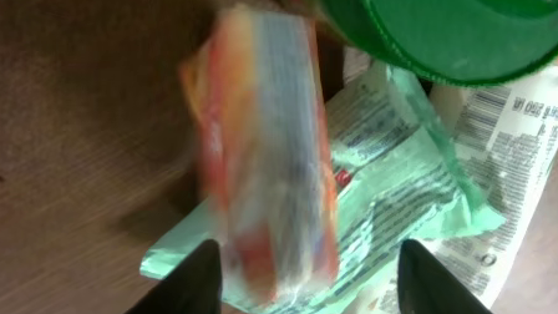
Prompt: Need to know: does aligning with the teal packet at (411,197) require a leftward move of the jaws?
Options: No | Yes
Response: No

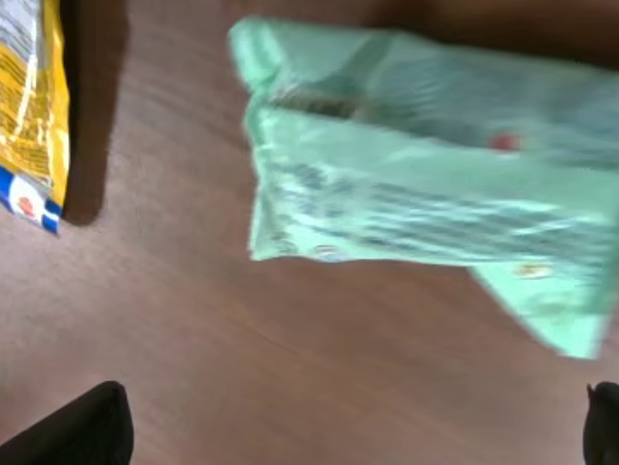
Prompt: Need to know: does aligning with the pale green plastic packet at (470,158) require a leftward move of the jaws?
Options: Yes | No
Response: No

